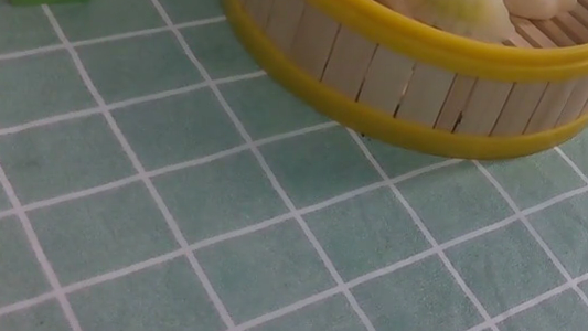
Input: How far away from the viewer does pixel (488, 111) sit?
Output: ~44.2 centimeters.
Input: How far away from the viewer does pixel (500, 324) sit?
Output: ~40.4 centimeters.
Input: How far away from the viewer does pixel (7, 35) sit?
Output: ~45.4 centimeters.
